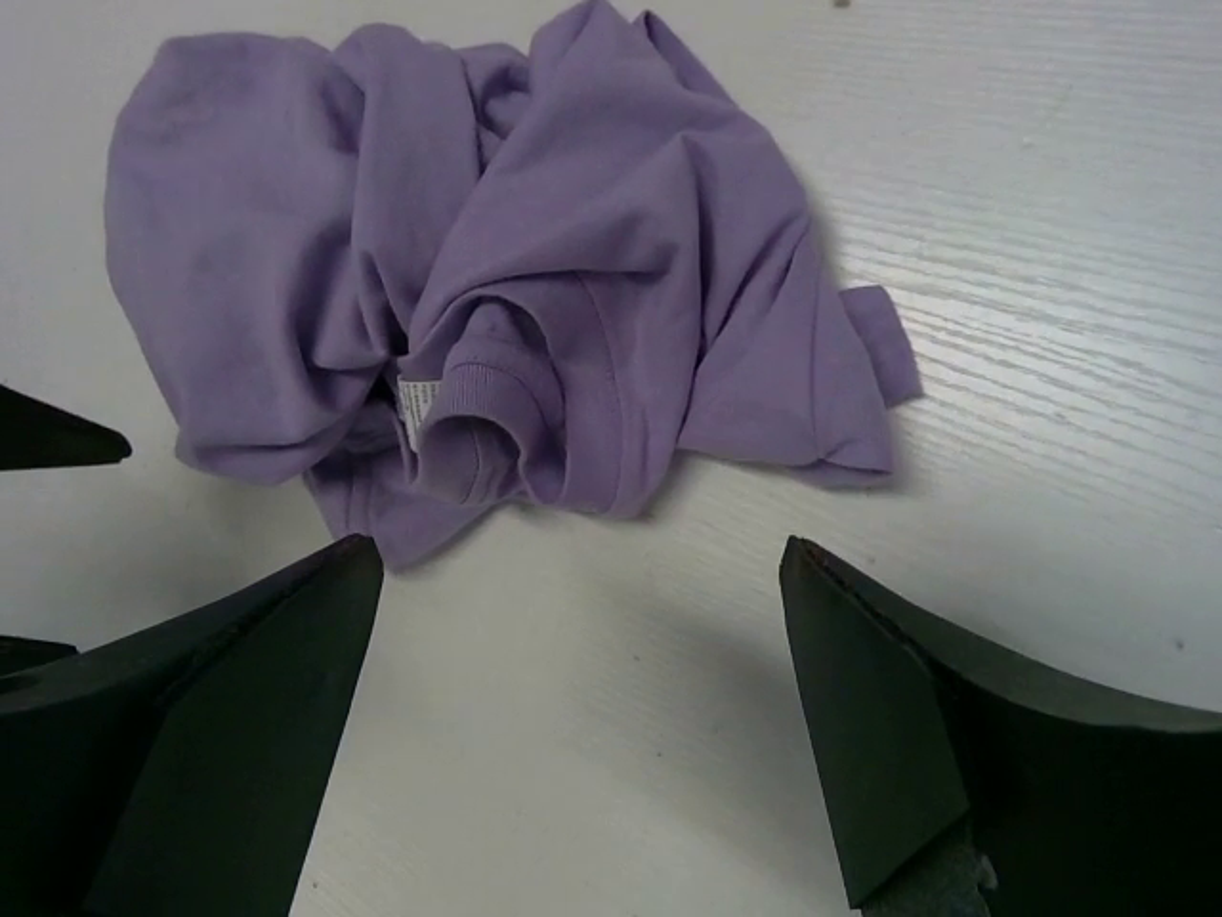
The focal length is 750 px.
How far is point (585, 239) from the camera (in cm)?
20.7
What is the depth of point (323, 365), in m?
0.241
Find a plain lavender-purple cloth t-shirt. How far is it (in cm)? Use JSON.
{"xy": [558, 234], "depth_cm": 20.7}
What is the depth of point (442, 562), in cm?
31.5
